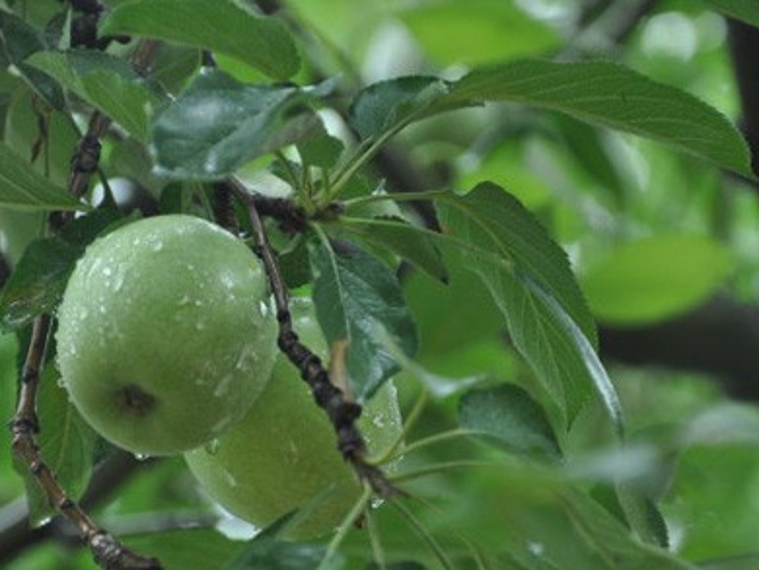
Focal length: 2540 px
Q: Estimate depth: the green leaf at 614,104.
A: 29.6 in
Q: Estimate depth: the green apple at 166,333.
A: 27.9 in
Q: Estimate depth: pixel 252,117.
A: 26.9 in
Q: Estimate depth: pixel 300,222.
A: 29.8 in
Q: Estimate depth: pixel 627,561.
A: 26.3 in
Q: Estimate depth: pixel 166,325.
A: 27.9 in
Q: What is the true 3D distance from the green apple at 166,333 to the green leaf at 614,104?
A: 6.1 in
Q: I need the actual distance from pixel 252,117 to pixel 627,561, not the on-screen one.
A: 6.1 in
